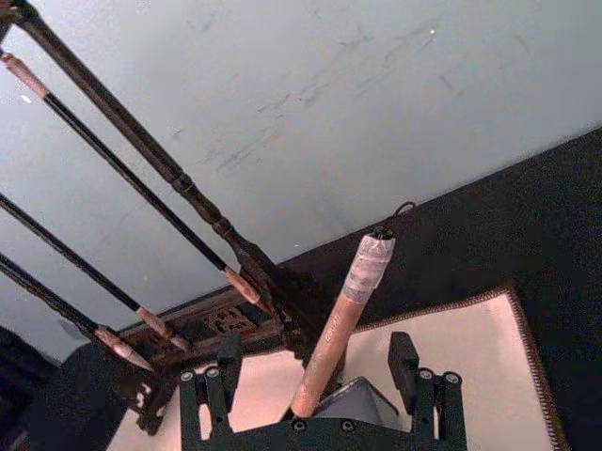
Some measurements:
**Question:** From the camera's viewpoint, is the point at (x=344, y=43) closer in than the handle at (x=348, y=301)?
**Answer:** no

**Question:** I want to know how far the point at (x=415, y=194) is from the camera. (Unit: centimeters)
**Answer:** 42.2 cm

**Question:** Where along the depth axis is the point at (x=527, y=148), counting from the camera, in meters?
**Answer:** 0.362 m

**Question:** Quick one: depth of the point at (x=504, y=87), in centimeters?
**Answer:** 33.2 cm

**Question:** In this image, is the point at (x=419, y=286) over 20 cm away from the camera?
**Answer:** yes

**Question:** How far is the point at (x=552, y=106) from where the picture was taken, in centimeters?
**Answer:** 33.3 cm

